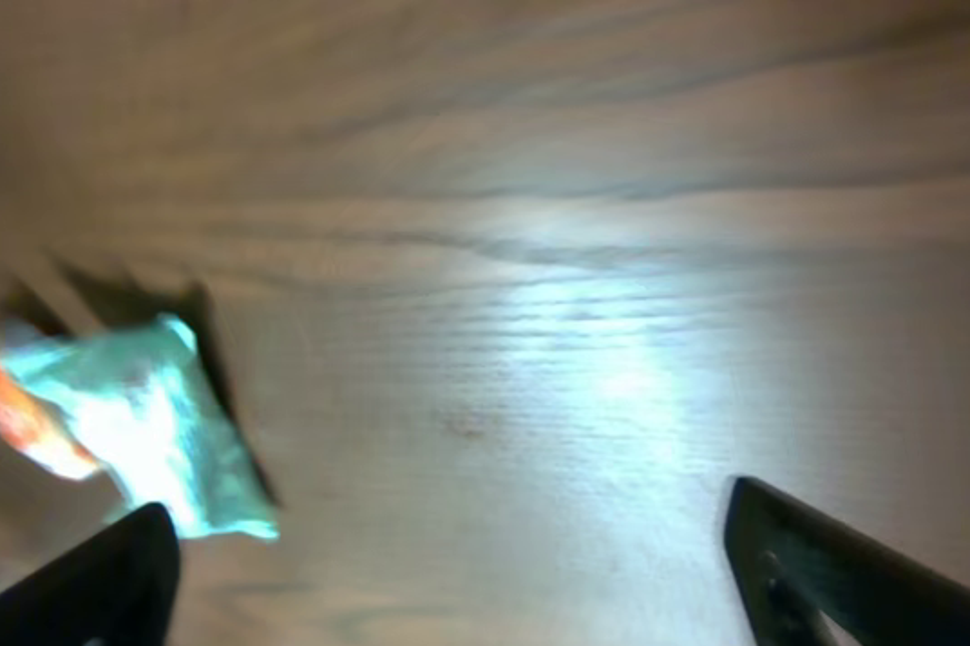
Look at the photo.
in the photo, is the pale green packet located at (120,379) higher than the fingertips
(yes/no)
yes

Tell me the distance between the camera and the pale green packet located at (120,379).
roughly 0.229 m

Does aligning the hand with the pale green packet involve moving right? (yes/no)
no

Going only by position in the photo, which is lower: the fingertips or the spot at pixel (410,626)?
the spot at pixel (410,626)

